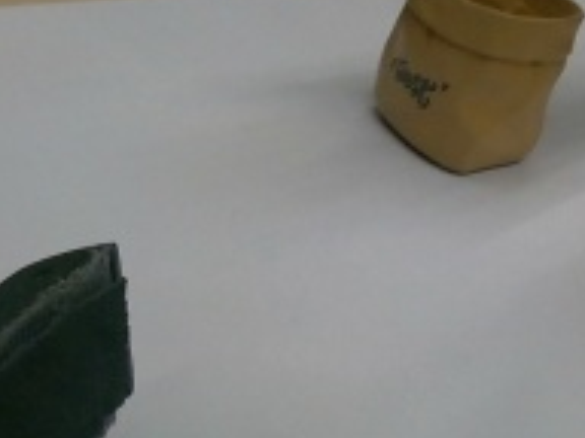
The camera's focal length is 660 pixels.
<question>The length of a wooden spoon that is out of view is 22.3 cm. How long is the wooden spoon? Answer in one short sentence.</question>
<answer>The wooden spoon is 22.3 cm long.</answer>
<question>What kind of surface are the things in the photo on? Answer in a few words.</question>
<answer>A plain, whitish flat surface</answer>
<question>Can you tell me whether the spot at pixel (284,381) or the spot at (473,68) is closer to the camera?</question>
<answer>The spot at pixel (284,381)</answer>
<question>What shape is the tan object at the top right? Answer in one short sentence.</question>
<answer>It is a squat, open-topped pouch with a folded rim and a rounded, slightly boxy body.</answer>
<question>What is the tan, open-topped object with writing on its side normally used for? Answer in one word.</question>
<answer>Storage</answer>
